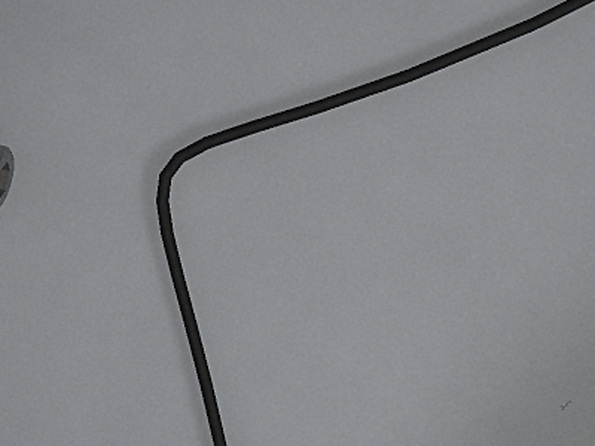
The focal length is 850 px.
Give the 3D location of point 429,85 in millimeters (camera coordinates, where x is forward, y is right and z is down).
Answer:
(235, 36, -38)

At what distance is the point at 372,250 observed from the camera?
237 millimetres

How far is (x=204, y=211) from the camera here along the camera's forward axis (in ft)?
0.77

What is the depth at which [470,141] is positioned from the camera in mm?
236

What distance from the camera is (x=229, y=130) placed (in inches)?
9.09

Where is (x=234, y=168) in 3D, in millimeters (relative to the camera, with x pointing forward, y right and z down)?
(235, -18, -15)

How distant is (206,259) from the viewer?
0.24 metres

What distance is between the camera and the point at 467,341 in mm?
240

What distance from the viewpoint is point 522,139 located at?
236mm

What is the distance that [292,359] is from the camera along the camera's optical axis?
23.9cm

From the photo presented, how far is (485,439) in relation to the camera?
24.2cm
